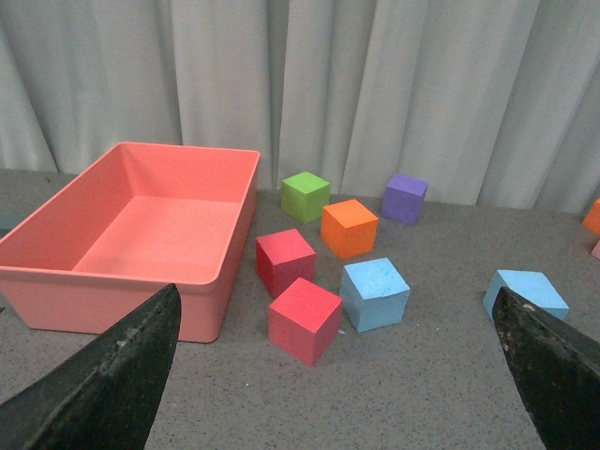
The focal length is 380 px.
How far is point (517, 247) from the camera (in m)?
0.619
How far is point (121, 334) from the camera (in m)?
0.077
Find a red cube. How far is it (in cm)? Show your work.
Location: (305, 314)
Endpoints: (285, 350), (322, 289)
Apparent span = sqrt((322 - 285)^2 + (350 - 289)^2) = 71 px
Actual span: about 7.9 cm
Depth = focal length * actual span / apparent span = 380 * 7.9 / 71 = 42.3 cm
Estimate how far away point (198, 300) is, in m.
0.374
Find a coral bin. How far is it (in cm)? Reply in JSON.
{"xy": [157, 216], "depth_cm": 63.3}
